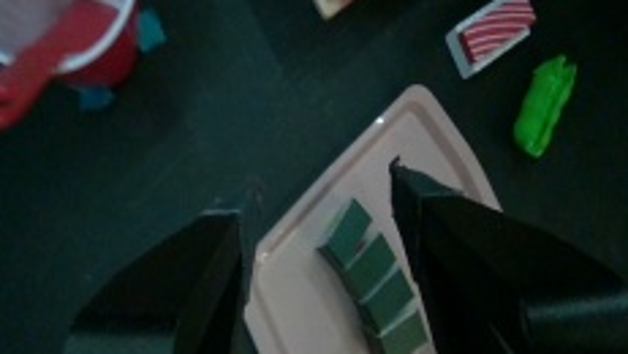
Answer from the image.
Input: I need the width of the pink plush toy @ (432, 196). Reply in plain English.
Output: I'd need a view that shows the pink plush toy, and this one doesn't.
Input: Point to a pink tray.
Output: (300, 333)
